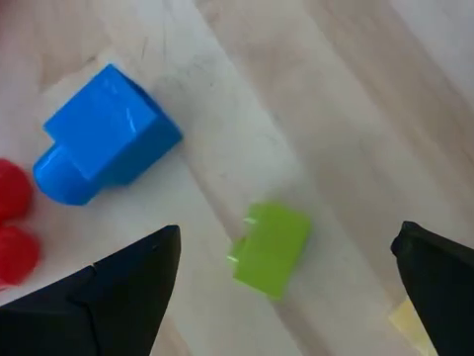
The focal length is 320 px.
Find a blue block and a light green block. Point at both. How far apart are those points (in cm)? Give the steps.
Blue block: at (105, 131), depth: about 12.3 cm
Light green block: at (272, 248), depth: about 13.2 cm
Gap in the image plane: about 8.0 cm
Depth gap = 13.2 - 12.3 = 0.9 cm
Straight-line distance = sqrt(gap in the image plane^2 + depth gap^2) = sqrt(8.0^2 + 0.9^2) = 8.1 cm
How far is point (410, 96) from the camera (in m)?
0.146
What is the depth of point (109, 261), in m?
0.077
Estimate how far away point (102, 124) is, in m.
0.124
